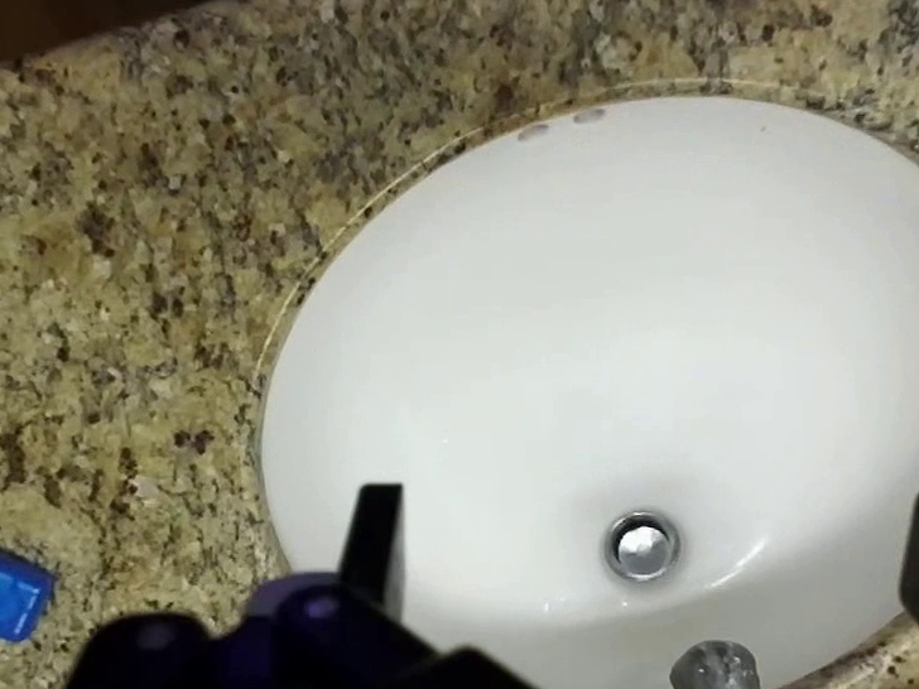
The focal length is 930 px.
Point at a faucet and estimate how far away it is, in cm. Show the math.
Pixel: (712, 673)
Edges: (672, 682), (759, 682)
Size in the image = 759 − 672 = 87 px
Actual size ≈ 4.2 cm
Depth = focal length × actual size ÷ size in the image = 930 × 4.2 ÷ 87 = 44.9 cm
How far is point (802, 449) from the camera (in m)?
0.512
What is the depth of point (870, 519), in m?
0.522
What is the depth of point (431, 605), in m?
0.525
